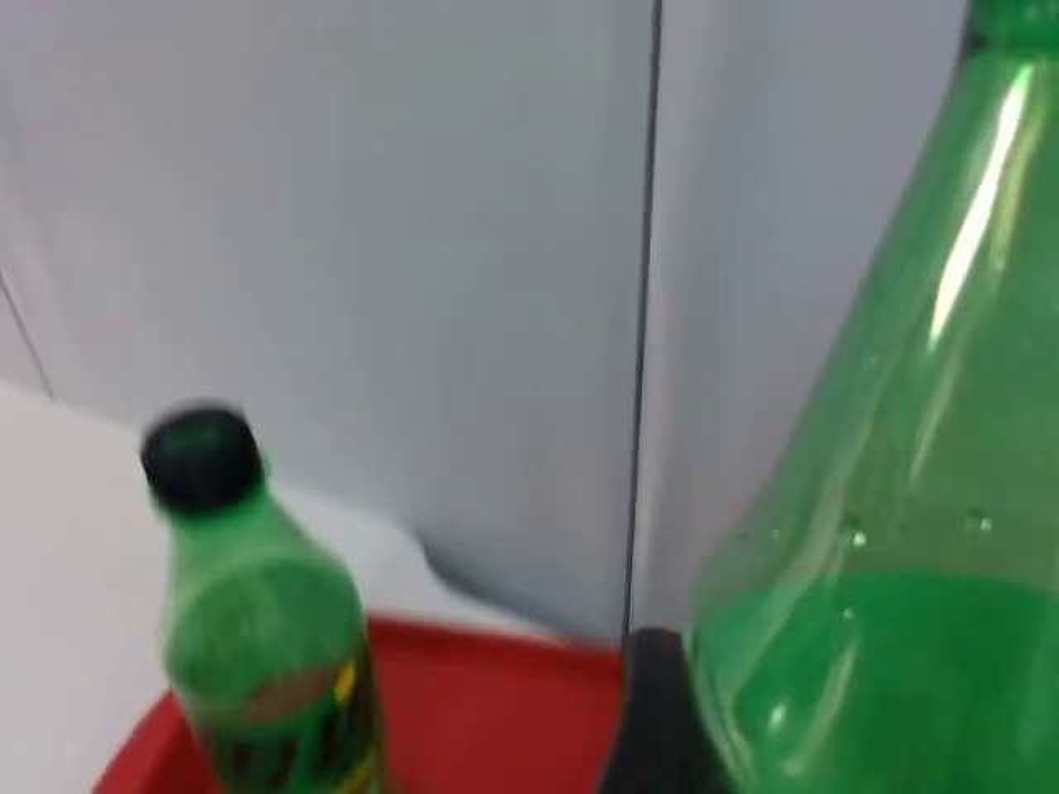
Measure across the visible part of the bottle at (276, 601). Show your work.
Actual size: about 5.9 cm
Opposite edges: (160, 621), (355, 588)
Size in the image = sqrt((355 - 160)^2 + (621 - 588)^2) = 198 px
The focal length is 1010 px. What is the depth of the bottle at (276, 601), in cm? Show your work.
Distance from the camera = focal length * actual size / size in the image = 1010 * 5.9 / 198 = 30.1 cm
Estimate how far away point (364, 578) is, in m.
0.56
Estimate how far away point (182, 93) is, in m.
0.42
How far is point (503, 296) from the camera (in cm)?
41.3
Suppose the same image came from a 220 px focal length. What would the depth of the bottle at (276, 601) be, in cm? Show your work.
Distance from the camera = focal length * actual size / size in the image = 220 * 5.9 / 198 = 6.6 cm
